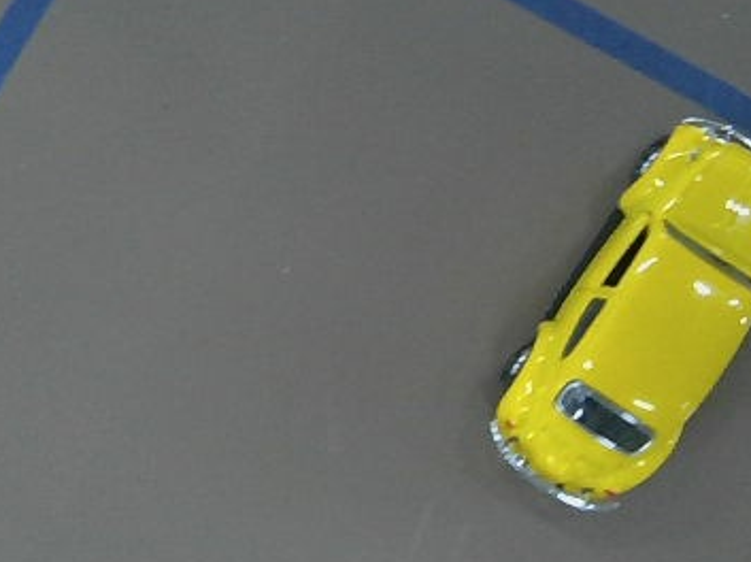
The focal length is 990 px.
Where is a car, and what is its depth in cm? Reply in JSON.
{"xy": [647, 324], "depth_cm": 25.6}
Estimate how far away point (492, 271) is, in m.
0.278
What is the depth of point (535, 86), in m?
0.282
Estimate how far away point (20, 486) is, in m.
0.267
